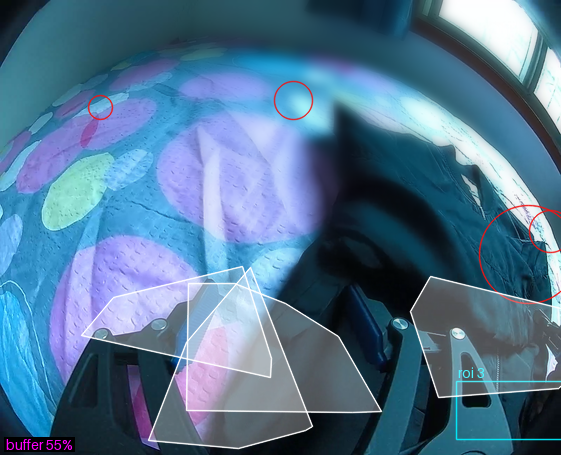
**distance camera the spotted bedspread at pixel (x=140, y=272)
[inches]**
Approx. 4.1 inches

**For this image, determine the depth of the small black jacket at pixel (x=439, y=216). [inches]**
Approx. 4.5 inches

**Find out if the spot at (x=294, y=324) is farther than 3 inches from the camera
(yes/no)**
Yes

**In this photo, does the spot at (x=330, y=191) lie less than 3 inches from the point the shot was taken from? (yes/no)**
No

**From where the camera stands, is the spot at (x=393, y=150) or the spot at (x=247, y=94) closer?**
The spot at (x=393, y=150)

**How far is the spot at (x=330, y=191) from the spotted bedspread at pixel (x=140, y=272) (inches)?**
Approx. 5.9 inches

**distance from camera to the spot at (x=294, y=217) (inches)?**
Approx. 5.9 inches

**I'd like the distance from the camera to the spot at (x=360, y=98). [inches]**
Approx. 12.0 inches

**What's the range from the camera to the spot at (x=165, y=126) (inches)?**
Approx. 7.3 inches

